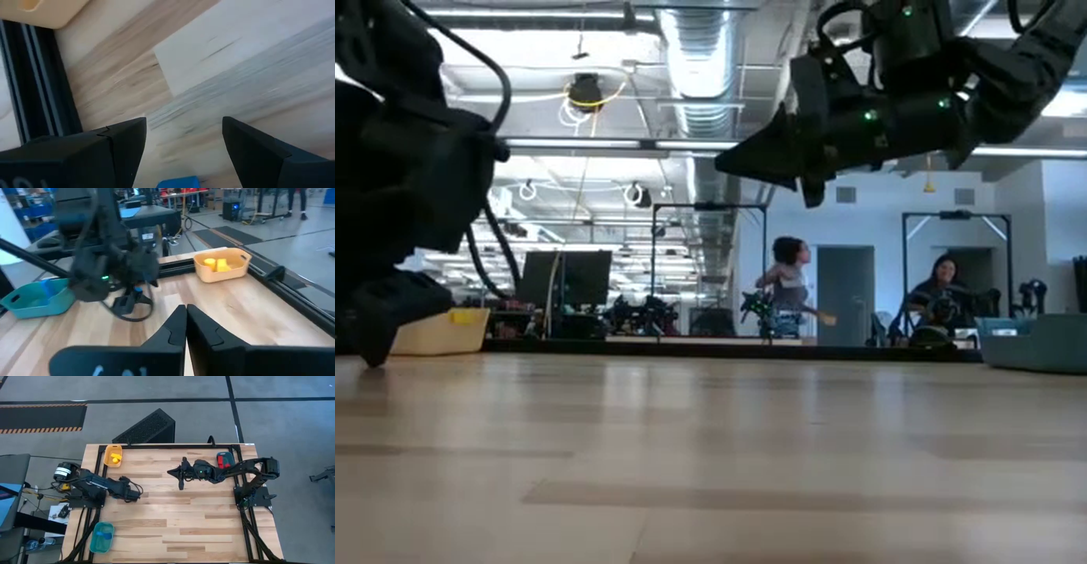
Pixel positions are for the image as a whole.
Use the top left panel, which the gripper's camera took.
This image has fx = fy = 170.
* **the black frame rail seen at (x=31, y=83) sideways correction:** 155 mm to the left
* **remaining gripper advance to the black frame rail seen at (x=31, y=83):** 73 mm
